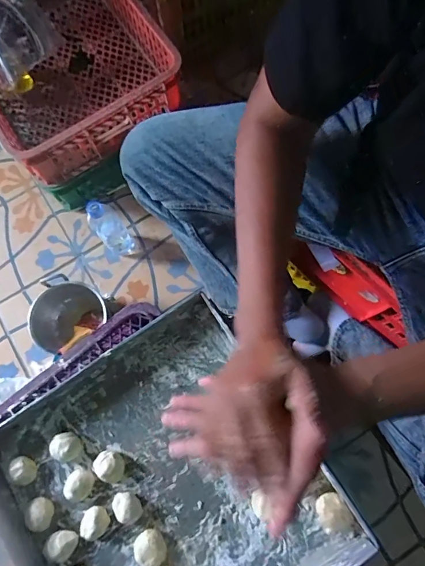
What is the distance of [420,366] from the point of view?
0.368 meters

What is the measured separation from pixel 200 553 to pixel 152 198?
559mm

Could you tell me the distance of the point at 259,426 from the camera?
1.059ft

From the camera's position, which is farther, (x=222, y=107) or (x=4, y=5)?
(x=4, y=5)

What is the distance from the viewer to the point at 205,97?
116.3cm

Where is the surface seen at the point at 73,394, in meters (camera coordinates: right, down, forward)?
(-0.237, 0.191, 0.635)

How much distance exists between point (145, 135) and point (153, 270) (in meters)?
0.447

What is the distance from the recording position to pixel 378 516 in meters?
0.814

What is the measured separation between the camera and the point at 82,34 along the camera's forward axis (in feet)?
3.180

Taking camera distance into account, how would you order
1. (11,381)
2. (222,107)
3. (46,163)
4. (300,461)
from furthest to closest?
(11,381) → (46,163) → (222,107) → (300,461)

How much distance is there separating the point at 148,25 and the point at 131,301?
0.634 metres

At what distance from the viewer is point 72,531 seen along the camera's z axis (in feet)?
1.907

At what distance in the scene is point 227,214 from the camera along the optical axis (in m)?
0.575

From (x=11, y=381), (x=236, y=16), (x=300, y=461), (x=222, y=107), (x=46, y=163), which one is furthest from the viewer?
(x=236, y=16)

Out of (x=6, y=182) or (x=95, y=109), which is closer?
(x=95, y=109)

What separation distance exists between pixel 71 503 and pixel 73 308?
0.467 meters

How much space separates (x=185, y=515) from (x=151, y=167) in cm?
54.7

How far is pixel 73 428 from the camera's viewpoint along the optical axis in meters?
0.624

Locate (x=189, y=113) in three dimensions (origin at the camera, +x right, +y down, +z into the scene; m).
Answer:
(-0.035, -0.258, 0.567)

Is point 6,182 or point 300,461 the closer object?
point 300,461

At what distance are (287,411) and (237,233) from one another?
20.3 cm

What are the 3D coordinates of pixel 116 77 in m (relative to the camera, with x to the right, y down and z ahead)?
(-0.246, -0.525, 0.952)

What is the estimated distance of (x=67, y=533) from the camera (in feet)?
1.891
